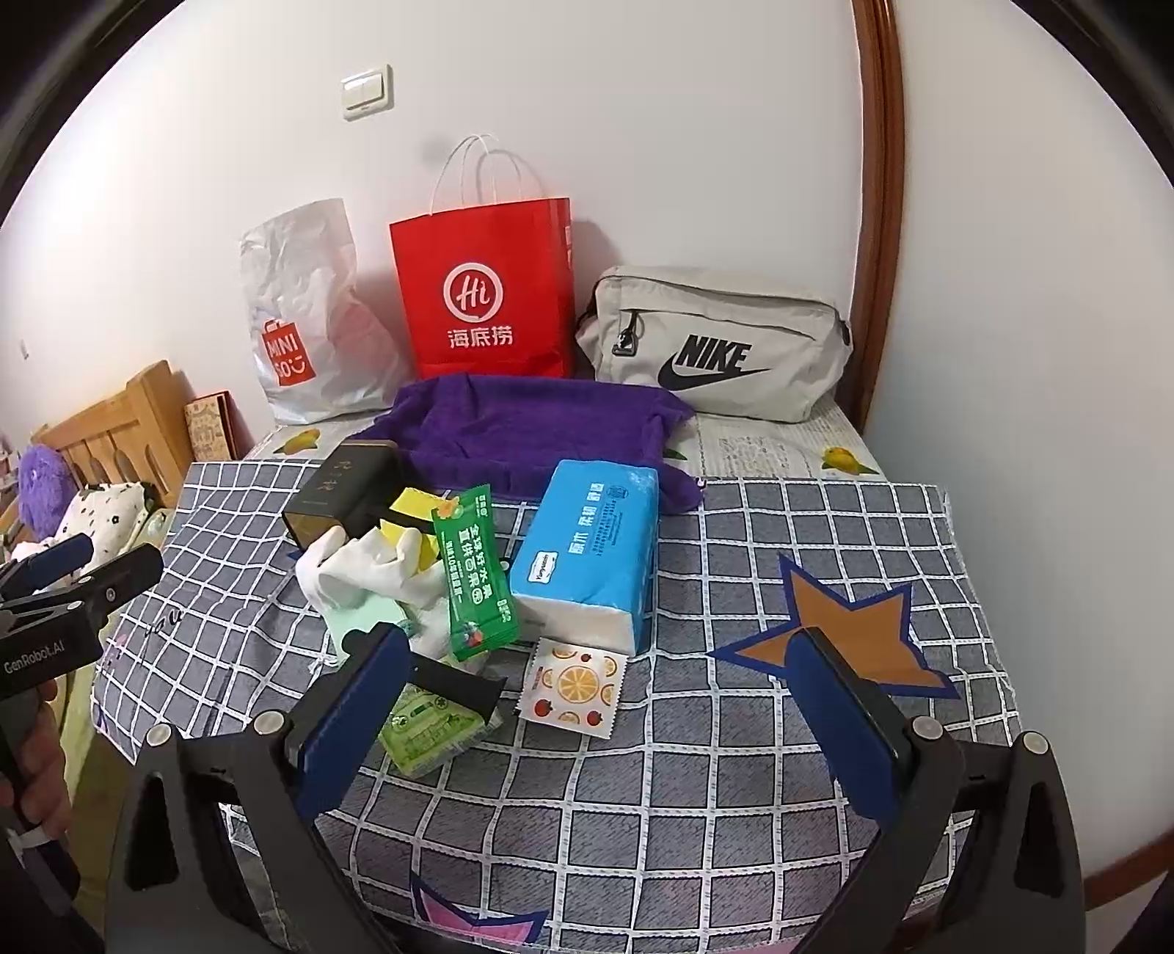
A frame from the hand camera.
From this view, does the blue tissue pack appear wider than 40 millimetres?
A) Yes
B) No
A
Which direction in the image, down or up, should the blue tissue pack be moved toward the red paper bag located at (486, 279)?
A) down
B) up
B
Relative to the camera, is the red paper bag located at (486, 279) closer or farther than the blue tissue pack?
A) farther
B) closer
A
